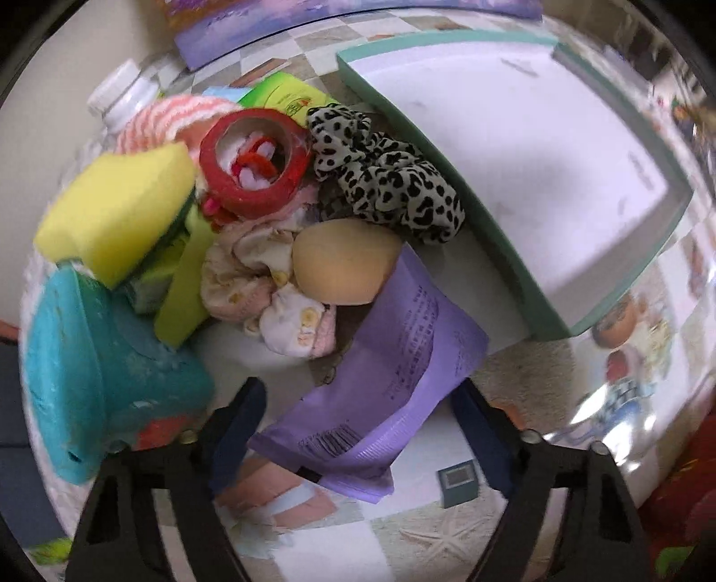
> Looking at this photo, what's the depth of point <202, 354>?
121mm
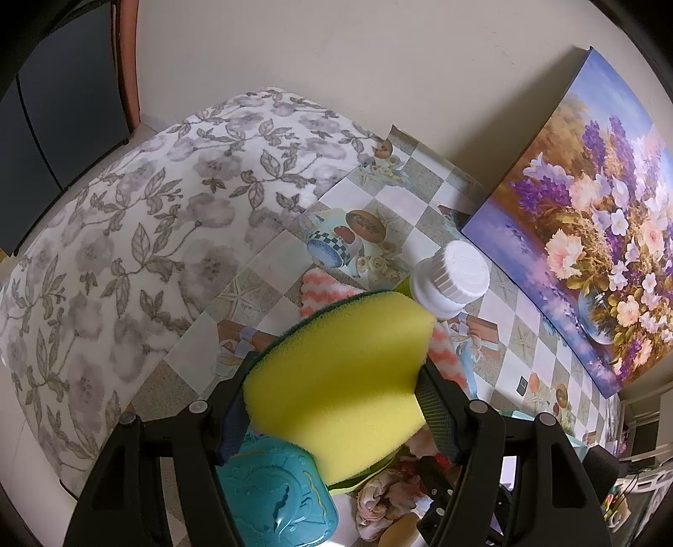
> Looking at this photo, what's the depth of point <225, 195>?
276mm
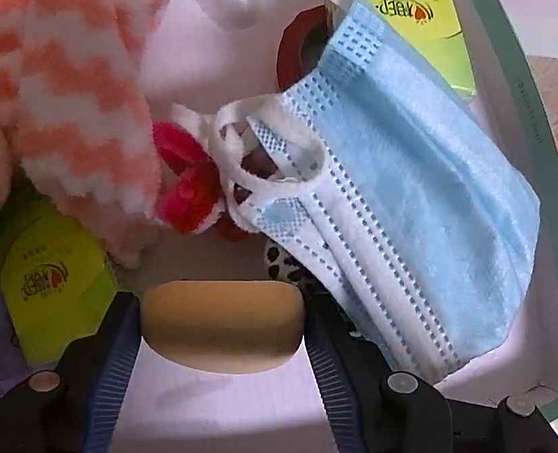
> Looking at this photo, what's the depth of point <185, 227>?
120mm
